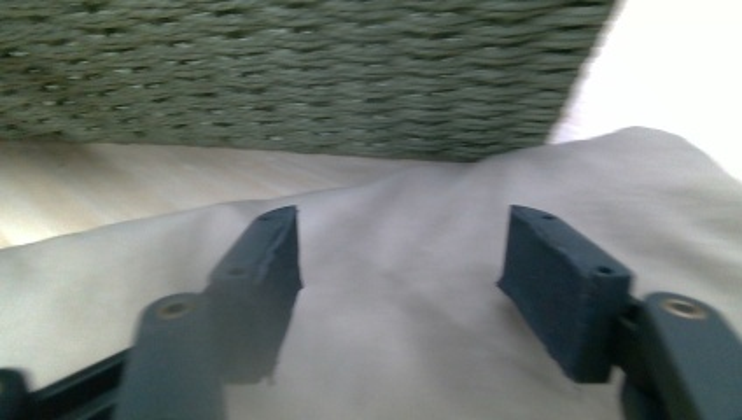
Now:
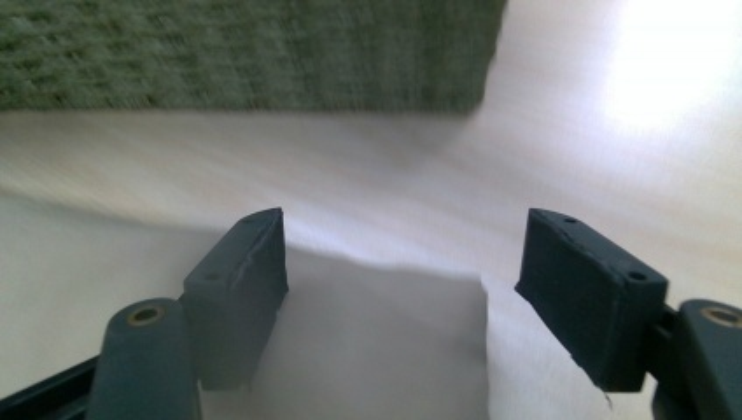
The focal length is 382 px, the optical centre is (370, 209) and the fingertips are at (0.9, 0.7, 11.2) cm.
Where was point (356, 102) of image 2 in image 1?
[403, 141]
